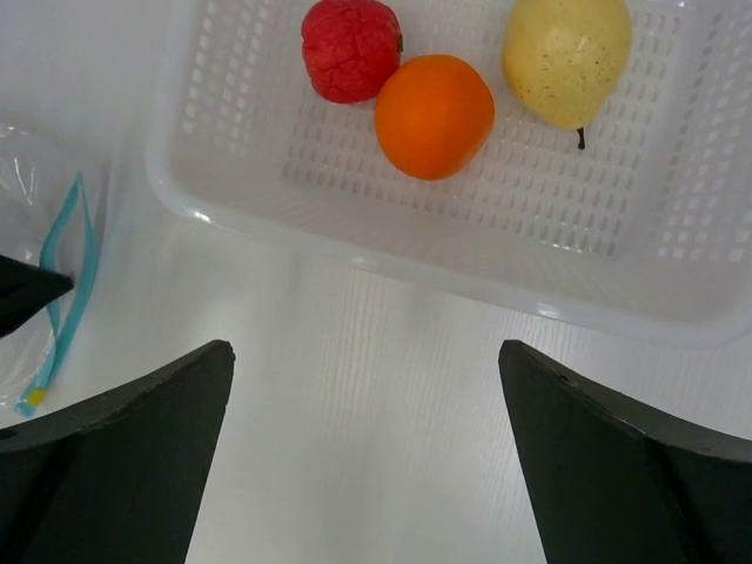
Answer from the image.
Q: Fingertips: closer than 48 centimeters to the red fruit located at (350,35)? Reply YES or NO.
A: YES
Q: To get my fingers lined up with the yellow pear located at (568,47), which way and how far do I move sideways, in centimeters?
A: 11.4 centimeters to the right
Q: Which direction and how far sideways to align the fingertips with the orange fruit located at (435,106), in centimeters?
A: 3.9 centimeters to the right
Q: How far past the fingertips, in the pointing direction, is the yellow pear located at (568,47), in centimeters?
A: About 19.1 centimeters
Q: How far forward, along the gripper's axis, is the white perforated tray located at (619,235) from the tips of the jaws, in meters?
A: About 0.155 meters
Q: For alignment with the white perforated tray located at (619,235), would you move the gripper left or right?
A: Right
